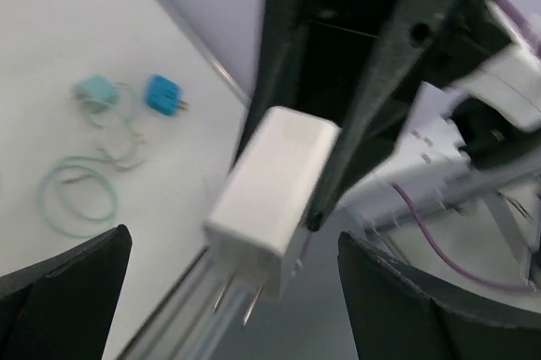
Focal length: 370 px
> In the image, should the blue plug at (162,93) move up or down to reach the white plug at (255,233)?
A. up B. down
B. down
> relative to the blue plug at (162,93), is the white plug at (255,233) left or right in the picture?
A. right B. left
A. right
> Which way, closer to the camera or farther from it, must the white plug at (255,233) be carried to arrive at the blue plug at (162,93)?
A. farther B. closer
A. farther
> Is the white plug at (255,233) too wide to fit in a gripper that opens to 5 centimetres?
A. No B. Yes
A. No
